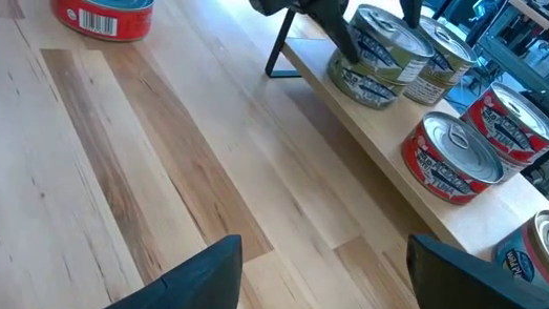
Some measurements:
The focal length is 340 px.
Which side edge of the image, right or left, would the lid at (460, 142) reach if pushed sideways along the longest route out? Answer in JSON. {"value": "left"}
In which direction, left or right, would the lid travel across the frame if it were brought toward the middle? Answer in JSON. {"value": "left"}
